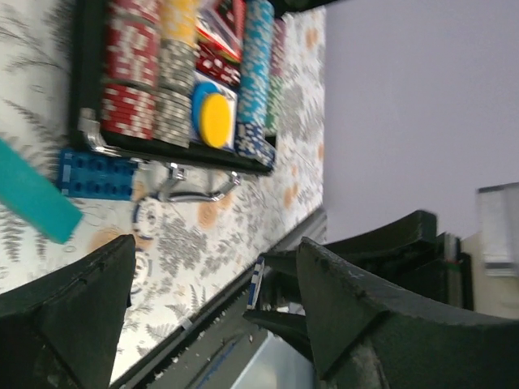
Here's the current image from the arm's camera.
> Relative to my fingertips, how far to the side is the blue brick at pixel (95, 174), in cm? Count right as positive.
-9
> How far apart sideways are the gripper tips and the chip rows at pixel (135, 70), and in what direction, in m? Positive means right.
-0.05
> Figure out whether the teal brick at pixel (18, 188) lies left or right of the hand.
left
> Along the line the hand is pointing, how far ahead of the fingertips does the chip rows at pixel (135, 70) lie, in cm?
13
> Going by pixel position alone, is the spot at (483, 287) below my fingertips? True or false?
true
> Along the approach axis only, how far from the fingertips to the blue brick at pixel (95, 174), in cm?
9
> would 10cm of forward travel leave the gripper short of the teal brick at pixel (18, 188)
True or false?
false
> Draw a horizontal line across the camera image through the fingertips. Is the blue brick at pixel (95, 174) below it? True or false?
false
